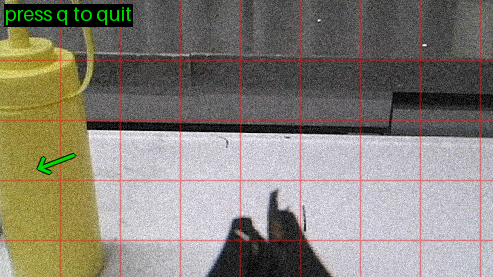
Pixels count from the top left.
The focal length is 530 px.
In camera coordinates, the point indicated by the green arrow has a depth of 12.8 inches.
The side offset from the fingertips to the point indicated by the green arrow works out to 5.4 inches to the left.
